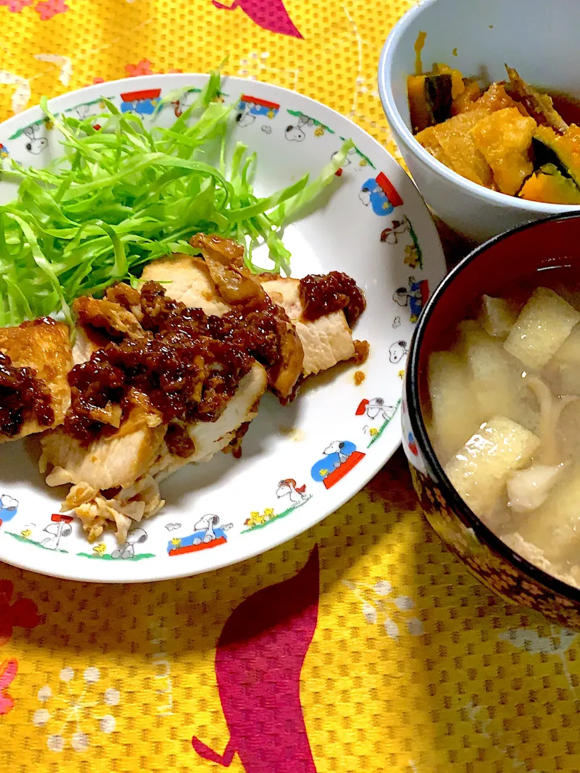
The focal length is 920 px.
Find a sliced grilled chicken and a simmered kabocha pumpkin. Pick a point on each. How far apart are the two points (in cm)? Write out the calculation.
Sliced grilled chicken: pixel (280, 290), depth ≈ 41.2 cm
Simmered kabocha pumpkin: pixel (429, 99), depth ≈ 38.5 cm
Difference in the image plane ≈ 10.0 cm
Depth difference = 41.2 - 38.5 = 2.7 cm
Total distance = √(difference in the image plane² + depth difference²) = √(10.0² + 2.7²) = 10.4 cm
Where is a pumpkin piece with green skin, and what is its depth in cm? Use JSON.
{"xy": [505, 147], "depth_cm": 36.2}
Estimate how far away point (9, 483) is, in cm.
36.7
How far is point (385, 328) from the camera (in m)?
0.397
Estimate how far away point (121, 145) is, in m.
0.429
